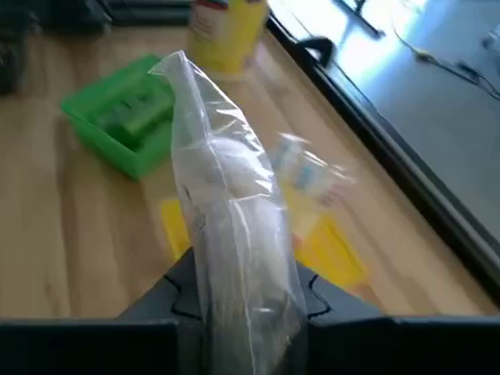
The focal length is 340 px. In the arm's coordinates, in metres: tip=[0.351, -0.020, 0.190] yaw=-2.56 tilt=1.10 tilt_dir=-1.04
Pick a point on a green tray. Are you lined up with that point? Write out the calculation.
Green tray: pixel (109, 130)
Where the gripper would land if lowered vertically: (234, 246)
Error right in the picture ≈ -0.096 m
Error up in the picture ≈ 0.232 m
Picture right, in the arm's axes = (cos(yaw), sin(yaw)) = (cos(-2.56), sin(-2.56)) = (-0.836, -0.549)
Picture up, in the arm's axes = (-sin(yaw), cos(yaw)) = (0.549, -0.836)
Move = error right · picture right + error up · picture up = -0.096 · (-0.836, -0.549) + 0.232 · (0.549, -0.836) = (0.208, -0.141) m
New position = tip + move = (0.351, -0.020) + (0.208, -0.141) = (0.559, -0.161) m
Length of the move = √(0.208² + (-0.141)²) = 0.251 m
Lined up (within 0.02 m)? 0.251 ≥ 0.02, so no
